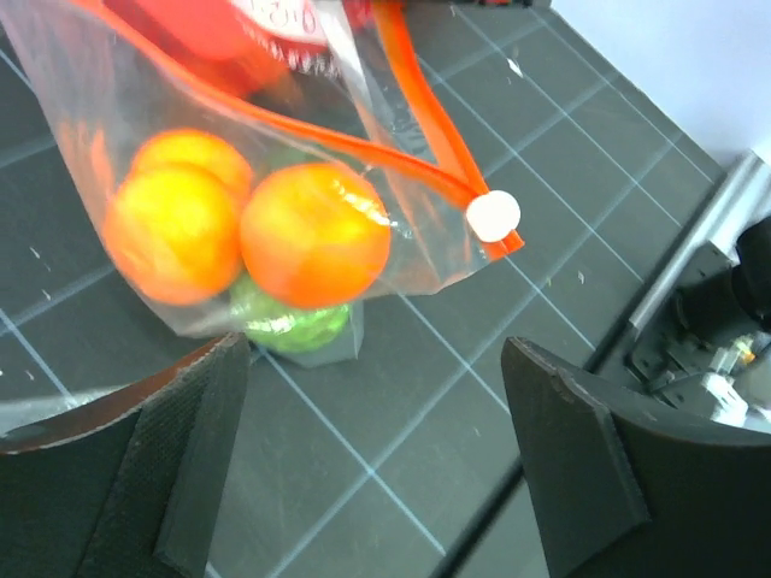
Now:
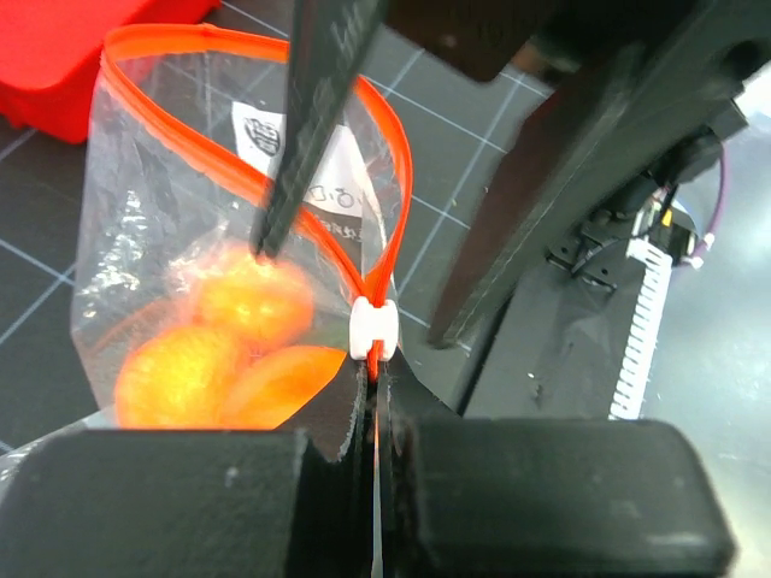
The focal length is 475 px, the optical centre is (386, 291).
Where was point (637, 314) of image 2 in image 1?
hidden
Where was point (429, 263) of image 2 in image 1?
[511, 333]
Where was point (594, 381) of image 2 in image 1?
hidden
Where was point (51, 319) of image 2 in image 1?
hidden
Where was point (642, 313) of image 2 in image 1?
hidden
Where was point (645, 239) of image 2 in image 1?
[728, 380]
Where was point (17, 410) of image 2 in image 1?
[81, 353]
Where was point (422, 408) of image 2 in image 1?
on the gripper
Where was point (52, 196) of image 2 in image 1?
hidden
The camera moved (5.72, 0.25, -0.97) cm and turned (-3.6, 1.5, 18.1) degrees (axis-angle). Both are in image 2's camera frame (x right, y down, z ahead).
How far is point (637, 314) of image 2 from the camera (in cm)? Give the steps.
Same point in image 1: hidden, so can't triangulate
Depth by eye: about 41.2 cm
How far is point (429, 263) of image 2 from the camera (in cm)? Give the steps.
Same point in image 1: (511, 333)
Lens distortion: small
With the camera's turn undone = (511, 333) rotated by (3.6, -1.5, -18.1) degrees = (500, 265)
Disparity in x = 500 - 429 = 71 px
Pixels from centre = 500 - 386 = 114 px
Depth = (focal length * move right - pixels from centre * move ahead) / disparity = (475 * 5.72 - 114 * (-0.97)) / 71 = (2717 - (-110.58)) / 71 = 2827.58 / 71 = 39.8 cm
